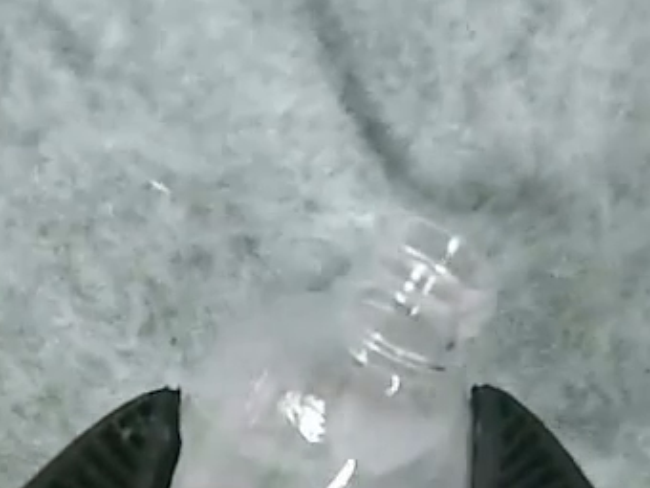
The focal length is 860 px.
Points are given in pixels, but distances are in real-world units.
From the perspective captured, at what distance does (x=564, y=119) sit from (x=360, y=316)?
45 millimetres

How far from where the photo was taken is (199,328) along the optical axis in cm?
14.8

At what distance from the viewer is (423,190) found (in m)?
0.135

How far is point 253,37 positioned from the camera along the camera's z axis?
0.126m

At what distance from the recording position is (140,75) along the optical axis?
13.0 cm

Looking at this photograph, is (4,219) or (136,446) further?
(4,219)

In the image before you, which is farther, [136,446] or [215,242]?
[215,242]

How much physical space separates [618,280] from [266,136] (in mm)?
61

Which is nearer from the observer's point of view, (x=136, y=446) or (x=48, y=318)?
(x=136, y=446)

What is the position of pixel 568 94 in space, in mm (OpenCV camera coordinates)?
(36, -22, 128)

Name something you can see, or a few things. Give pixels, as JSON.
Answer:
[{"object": "clear bottle", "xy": [352, 393]}]

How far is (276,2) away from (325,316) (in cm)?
5.1

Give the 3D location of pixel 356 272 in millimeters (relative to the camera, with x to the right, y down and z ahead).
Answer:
(5, 5, 142)

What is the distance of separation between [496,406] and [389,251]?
3.0cm

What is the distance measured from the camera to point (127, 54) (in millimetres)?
129

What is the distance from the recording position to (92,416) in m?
0.157

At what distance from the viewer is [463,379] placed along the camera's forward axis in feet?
0.473

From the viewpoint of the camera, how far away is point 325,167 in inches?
5.29
